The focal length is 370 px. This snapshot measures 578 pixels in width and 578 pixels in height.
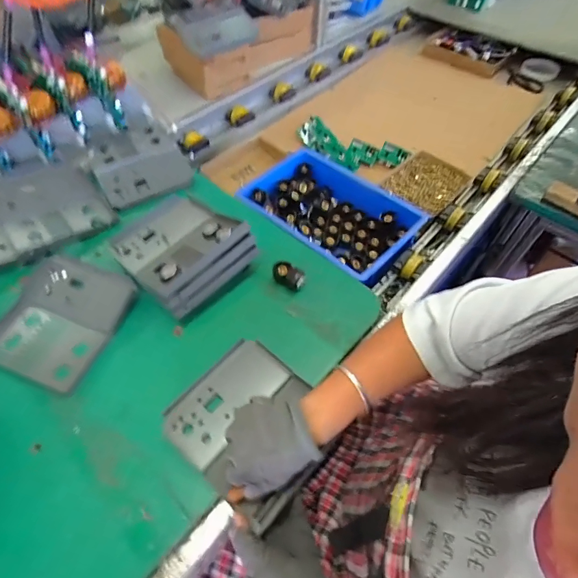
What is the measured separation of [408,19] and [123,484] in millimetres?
1474

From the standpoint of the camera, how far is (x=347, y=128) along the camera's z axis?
1418 millimetres

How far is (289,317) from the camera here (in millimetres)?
538

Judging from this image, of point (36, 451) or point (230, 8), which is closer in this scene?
point (36, 451)

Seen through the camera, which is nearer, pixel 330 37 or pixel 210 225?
pixel 210 225

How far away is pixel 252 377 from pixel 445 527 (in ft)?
0.886

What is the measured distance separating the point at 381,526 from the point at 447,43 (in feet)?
4.433

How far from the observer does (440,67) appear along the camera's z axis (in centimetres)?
110.6

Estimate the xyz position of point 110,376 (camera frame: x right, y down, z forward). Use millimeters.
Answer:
(-235, 115, 491)

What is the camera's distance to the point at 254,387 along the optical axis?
1.558 feet

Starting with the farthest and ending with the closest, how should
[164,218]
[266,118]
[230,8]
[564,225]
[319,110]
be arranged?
1. [319,110]
2. [266,118]
3. [230,8]
4. [564,225]
5. [164,218]

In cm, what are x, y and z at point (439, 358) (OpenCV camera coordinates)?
(16.1, 7.4, 39.6)

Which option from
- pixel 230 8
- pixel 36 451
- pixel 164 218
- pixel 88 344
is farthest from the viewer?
pixel 230 8

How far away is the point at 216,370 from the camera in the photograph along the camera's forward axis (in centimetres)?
47.7

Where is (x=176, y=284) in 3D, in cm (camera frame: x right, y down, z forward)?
(-15.1, -0.7, 49.7)

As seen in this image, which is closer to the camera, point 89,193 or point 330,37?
point 89,193

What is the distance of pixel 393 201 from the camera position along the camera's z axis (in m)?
0.710

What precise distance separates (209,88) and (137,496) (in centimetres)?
84.6

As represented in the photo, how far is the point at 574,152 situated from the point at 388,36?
74.3 cm

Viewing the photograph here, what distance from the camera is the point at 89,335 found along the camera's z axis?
0.518 m

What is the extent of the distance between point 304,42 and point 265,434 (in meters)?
1.048

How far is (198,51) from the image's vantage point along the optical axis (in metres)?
0.770

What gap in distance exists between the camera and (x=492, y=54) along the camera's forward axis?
44.39 inches
